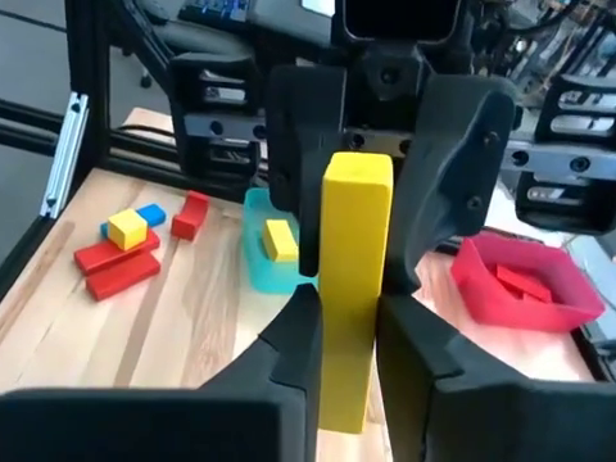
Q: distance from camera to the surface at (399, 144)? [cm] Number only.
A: 16.6
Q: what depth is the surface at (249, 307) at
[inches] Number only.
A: 18.9
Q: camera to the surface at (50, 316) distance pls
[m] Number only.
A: 0.398
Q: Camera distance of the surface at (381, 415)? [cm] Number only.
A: 43.5
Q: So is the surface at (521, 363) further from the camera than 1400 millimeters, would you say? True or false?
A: false
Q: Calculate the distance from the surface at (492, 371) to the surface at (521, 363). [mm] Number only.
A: 573
